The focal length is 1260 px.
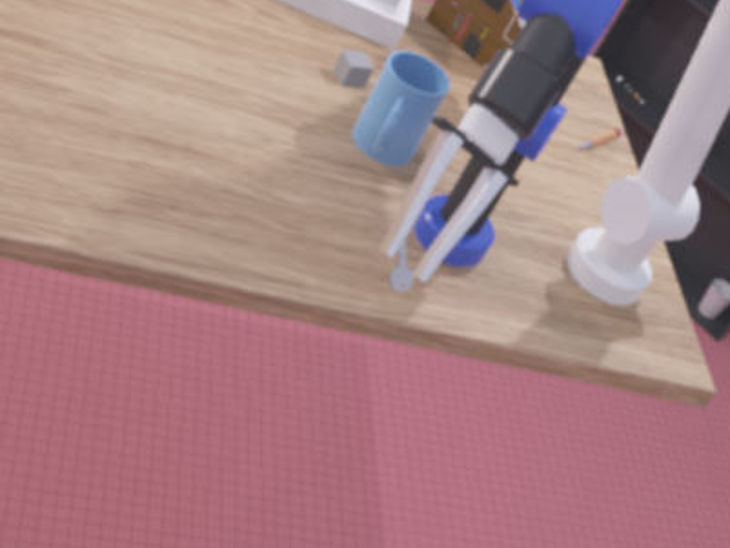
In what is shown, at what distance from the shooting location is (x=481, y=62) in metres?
1.73

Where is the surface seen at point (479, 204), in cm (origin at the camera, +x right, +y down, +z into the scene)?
(10.0, -6.1, 109.8)

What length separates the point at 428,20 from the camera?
176.0 centimetres

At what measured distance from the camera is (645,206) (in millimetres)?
1372

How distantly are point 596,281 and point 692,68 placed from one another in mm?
274

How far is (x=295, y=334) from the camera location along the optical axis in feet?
8.17

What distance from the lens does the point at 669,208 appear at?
1384mm

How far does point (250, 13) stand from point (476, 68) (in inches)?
12.78

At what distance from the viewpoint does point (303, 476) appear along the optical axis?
2250 mm

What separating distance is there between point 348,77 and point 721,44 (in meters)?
0.48

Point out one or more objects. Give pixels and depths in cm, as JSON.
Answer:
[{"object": "block", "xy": [354, 70], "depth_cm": 154.8}, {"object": "mug", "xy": [401, 108], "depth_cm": 140.7}]

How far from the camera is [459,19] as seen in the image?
5.665ft

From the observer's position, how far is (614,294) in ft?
4.74

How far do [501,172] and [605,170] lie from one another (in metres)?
0.60

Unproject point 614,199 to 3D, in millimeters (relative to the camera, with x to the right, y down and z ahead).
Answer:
(284, -85, 1410)
